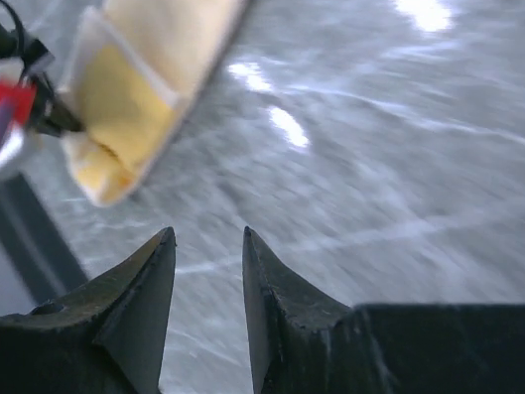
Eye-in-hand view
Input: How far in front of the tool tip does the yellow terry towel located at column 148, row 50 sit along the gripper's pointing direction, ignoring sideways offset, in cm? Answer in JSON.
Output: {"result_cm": 22.1}
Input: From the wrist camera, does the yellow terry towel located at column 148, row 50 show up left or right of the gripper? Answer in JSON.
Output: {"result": "left"}
